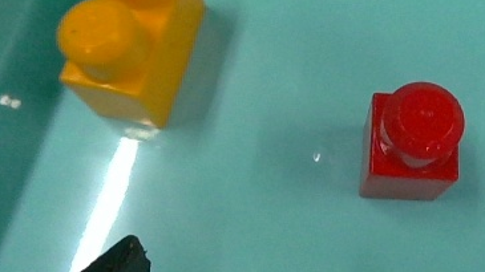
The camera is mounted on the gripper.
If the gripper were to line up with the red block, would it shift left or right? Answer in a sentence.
Pretty sure it's right.
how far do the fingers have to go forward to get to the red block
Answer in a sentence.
It's 0.08 m.
